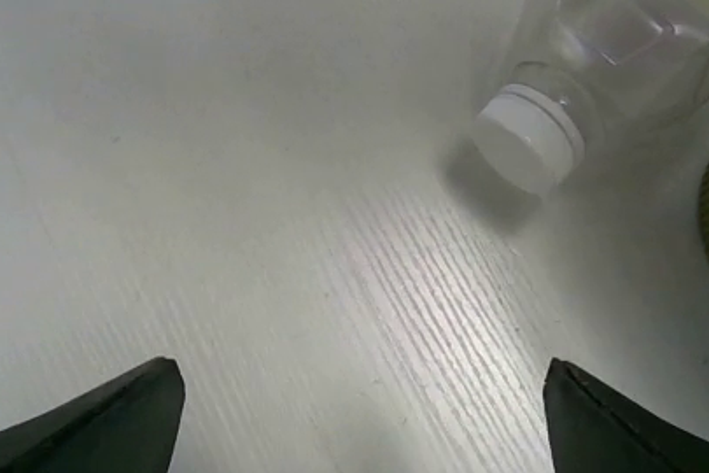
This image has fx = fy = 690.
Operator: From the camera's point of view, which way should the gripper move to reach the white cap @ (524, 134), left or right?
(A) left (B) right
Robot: B
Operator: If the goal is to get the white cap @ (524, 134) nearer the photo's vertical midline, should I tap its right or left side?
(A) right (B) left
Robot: A
